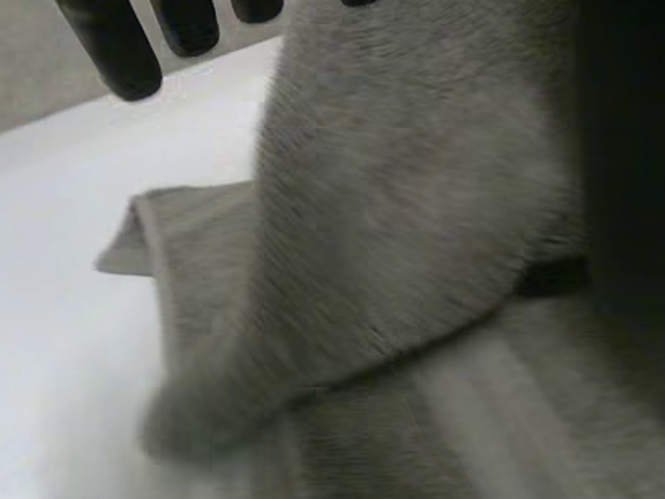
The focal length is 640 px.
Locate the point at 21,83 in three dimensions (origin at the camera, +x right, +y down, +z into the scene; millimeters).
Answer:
(-341, -184, 708)

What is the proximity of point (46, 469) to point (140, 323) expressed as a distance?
0.271 ft

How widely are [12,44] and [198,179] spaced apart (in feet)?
1.25

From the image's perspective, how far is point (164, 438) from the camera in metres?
0.25

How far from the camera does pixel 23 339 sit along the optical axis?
33.3 cm

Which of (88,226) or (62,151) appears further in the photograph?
(62,151)

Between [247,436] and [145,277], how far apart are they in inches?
5.43

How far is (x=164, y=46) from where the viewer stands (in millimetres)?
761

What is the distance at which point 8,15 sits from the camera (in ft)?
2.22

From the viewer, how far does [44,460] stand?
0.26 meters

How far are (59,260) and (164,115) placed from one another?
0.26 meters

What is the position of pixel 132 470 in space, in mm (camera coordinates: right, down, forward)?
(-74, 82, 244)

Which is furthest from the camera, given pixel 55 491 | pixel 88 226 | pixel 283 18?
pixel 283 18

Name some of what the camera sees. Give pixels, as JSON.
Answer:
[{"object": "cloth", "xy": [416, 174]}]

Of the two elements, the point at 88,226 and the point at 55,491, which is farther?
the point at 88,226

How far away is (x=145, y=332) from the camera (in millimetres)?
311

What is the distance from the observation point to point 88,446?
10.17 inches

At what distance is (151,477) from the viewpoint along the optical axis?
0.788 feet
